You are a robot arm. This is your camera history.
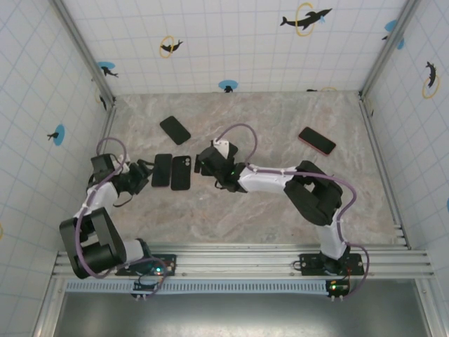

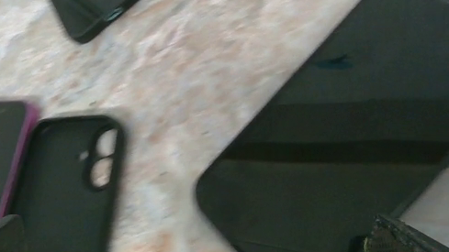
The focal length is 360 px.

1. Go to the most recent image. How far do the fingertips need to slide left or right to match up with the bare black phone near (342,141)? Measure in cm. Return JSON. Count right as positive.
{"right_cm": 6.4}
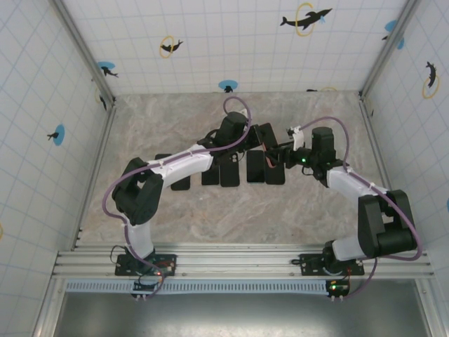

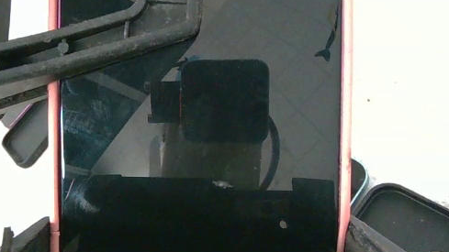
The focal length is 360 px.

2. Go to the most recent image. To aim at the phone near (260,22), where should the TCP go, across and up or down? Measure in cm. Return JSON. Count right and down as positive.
{"right_cm": 1.5, "down_cm": -5.3}
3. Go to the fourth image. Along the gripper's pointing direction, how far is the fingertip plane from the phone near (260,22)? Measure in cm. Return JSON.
{"answer_cm": 1.6}
